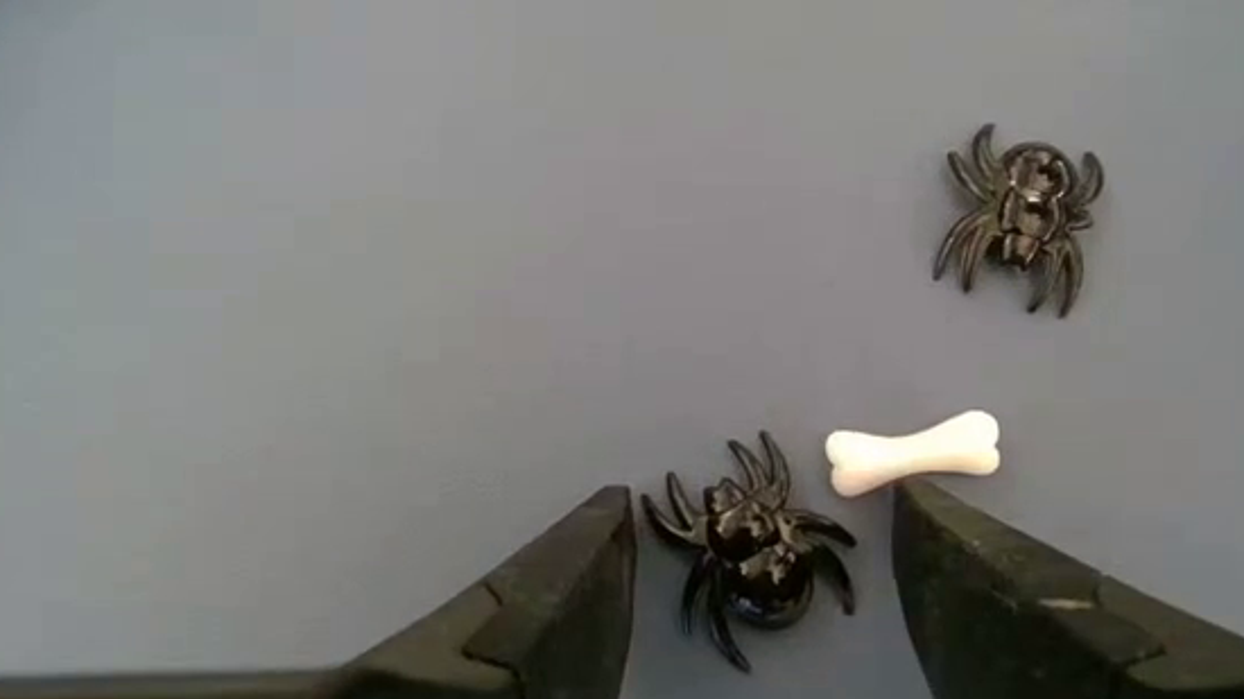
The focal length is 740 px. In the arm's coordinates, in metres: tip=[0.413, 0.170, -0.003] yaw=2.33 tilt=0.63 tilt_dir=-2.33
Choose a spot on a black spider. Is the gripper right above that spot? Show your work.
Black spider: at (747, 550)
Where the gripper would land: (762, 531)
Error right in the image ≈ -0.003 m
Error up in the image ≈ -0.003 m
Image right, in the arm's axes = (cos(yaw), sin(yaw)) = (cos(2.33), sin(2.33)) = (-0.688, 0.725)
Image up, in the arm's axes = (-sin(yaw), cos(yaw)) = (-0.725, -0.688)
Move = error right × image right + error up × image up = -0.003 × (-0.688, 0.725) + (-0.003) × (-0.725, -0.688) = (0.004, 0.000) m
Target = tip + move = (0.413, 0.170) + (0.004, 0.000) = (0.417, 0.170) m
Distance to move = √(0.004² + 0.000²) = 0.004 m
Lined up (within 0.02 m)? 0.004 < 0.02, so yes
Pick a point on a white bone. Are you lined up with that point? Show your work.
White bone: at (912, 453)
Where the gripper would land: (762, 531)
Error right in the image ≈ 0.022 m
Error up in the image ≈ 0.011 m
Image right, in the arm's axes = (cos(yaw), sin(yaw)) = (cos(2.33), sin(2.33)) = (-0.688, 0.725)
Image up, in the arm's axes = (-sin(yaw), cos(yaw)) = (-0.725, -0.688)
Move = error right × image right + error up × image up = 0.022 × (-0.688, 0.725) + 0.011 × (-0.725, -0.688) = (-0.023, 0.008) m
Target = tip + move = (0.413, 0.170) + (-0.023, 0.008) = (0.390, 0.178) m
Distance to move = √((-0.023)² + 0.008²) = 0.024 m
Lined up (within 0.02 m)? 0.024 ≥ 0.02, so no
